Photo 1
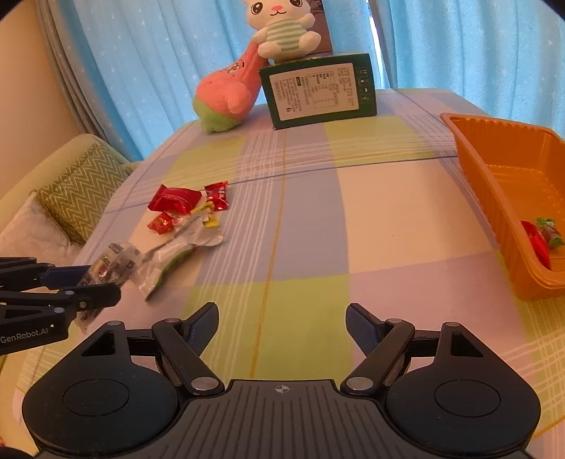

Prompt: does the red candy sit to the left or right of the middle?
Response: left

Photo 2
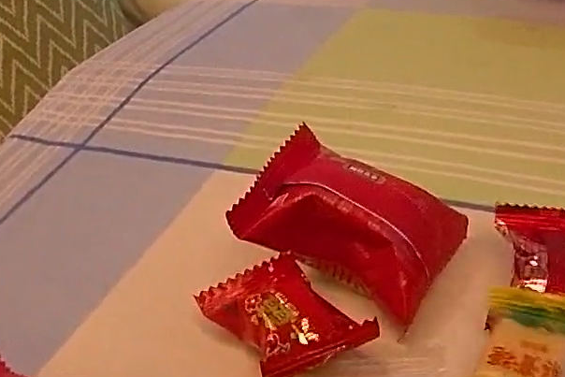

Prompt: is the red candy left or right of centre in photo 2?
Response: right

